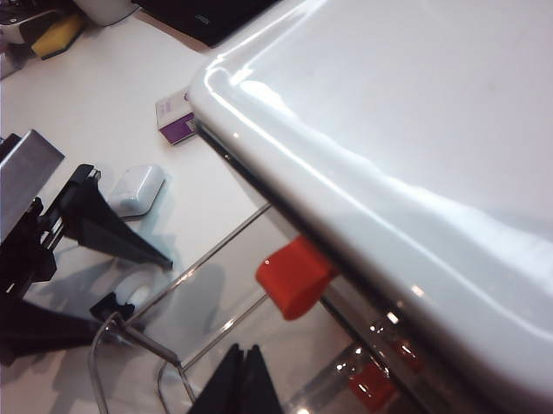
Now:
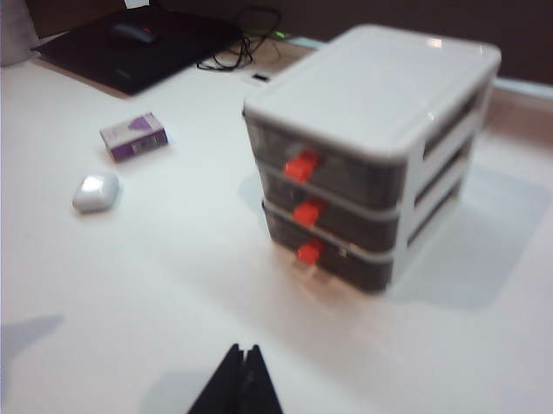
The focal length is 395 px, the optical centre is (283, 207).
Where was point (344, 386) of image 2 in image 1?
out of view
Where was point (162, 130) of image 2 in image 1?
hidden
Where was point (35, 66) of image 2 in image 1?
[134, 20]
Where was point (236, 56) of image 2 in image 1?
out of view
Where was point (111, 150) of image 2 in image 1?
[160, 131]
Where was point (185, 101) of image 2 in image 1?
hidden
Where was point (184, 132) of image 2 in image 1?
hidden
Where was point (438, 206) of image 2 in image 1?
out of view
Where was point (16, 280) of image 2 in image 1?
hidden
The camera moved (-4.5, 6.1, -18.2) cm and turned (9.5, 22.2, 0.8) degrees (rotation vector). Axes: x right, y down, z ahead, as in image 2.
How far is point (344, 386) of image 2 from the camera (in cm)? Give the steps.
In image 1: out of view, so can't triangulate
Depth by eye: about 28.5 cm
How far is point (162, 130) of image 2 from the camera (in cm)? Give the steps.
In image 1: hidden, so can't triangulate
Depth by eye: about 53.1 cm
